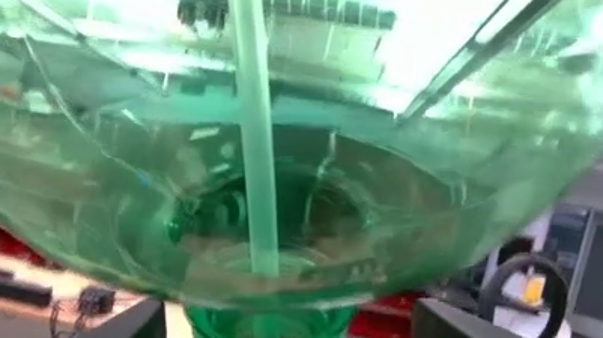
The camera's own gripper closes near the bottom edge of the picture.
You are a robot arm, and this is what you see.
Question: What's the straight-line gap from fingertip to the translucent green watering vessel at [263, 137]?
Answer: 0.057 m in a straight line.

